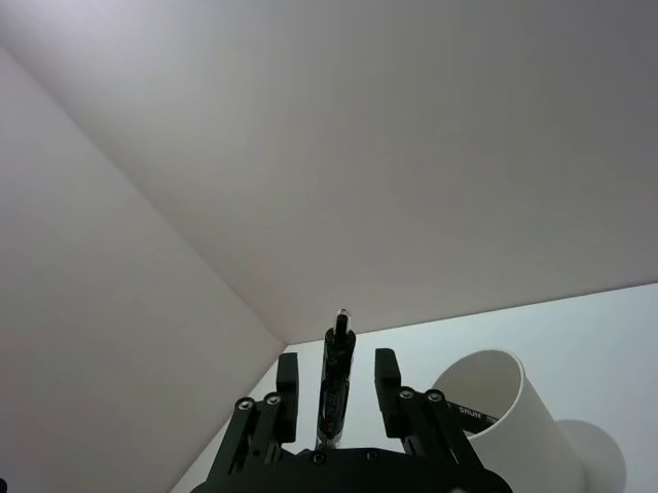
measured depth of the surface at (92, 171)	86 centimetres.
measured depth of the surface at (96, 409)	77 centimetres.
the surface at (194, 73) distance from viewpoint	64 centimetres.
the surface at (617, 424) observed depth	39 centimetres.
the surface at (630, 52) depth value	36 centimetres.
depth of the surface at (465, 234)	58 centimetres.
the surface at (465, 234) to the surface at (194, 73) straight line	49 centimetres.
